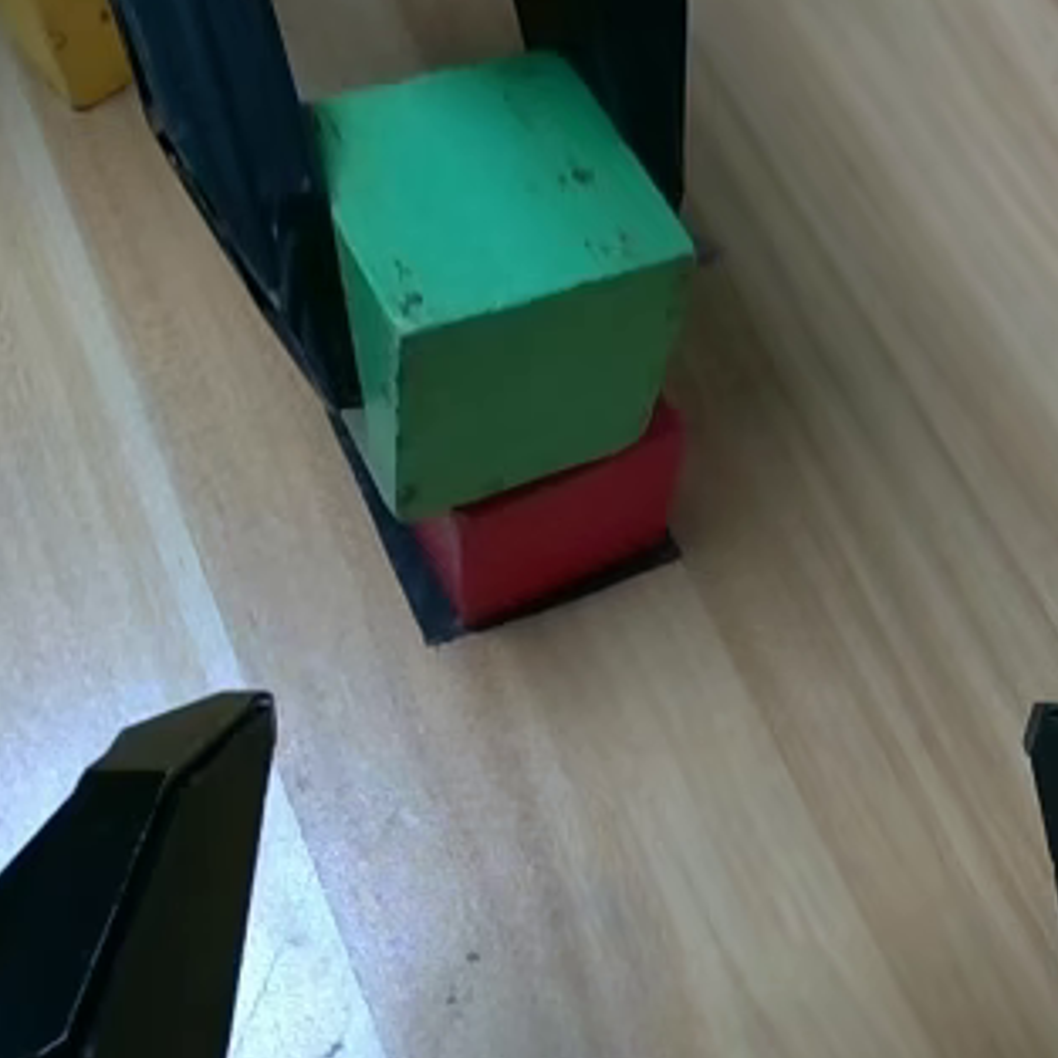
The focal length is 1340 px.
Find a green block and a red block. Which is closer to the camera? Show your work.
Green block: at (515, 265), depth ≈ 16.5 cm
Red block: at (508, 552), depth ≈ 21.9 cm
Comparison: 16.5 < 21.9
Closer to the camera: green block
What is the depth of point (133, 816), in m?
0.097
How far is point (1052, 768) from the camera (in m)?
0.125
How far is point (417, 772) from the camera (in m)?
0.228
